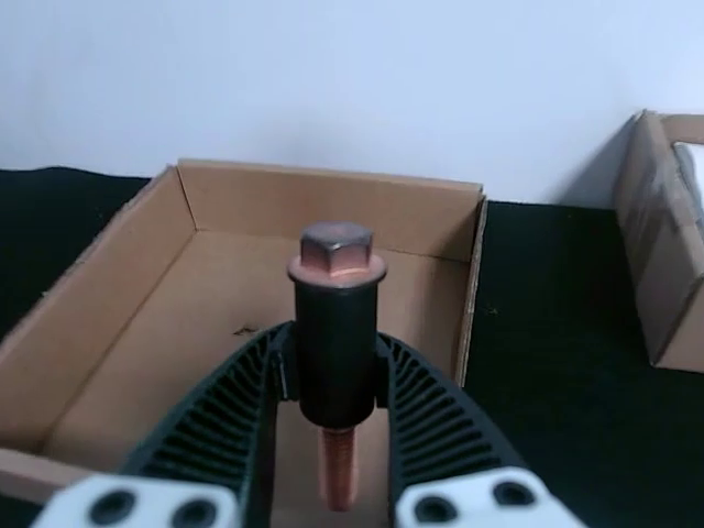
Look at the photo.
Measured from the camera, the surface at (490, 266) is 238 millimeters away.
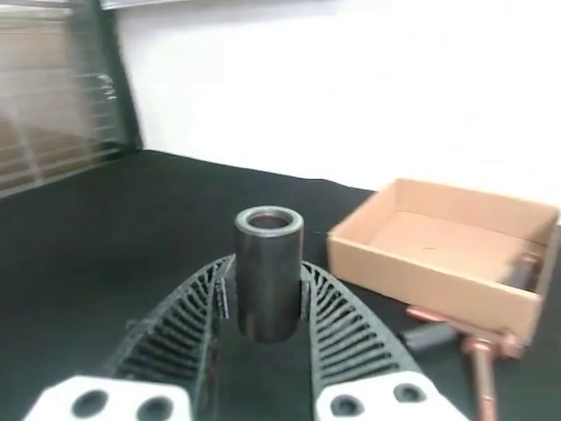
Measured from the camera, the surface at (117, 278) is 362 millimeters away.
